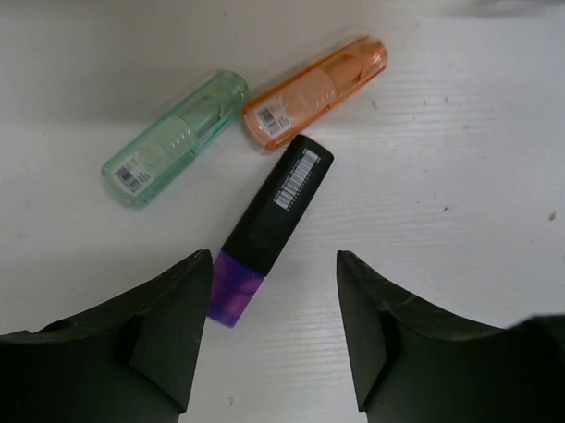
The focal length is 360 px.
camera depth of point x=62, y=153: 182 millimeters.
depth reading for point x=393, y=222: 204 millimeters.
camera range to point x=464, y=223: 209 millimeters.
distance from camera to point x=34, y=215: 181 millimeters.
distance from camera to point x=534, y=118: 213 millimeters.
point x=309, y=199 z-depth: 188 millimeters.
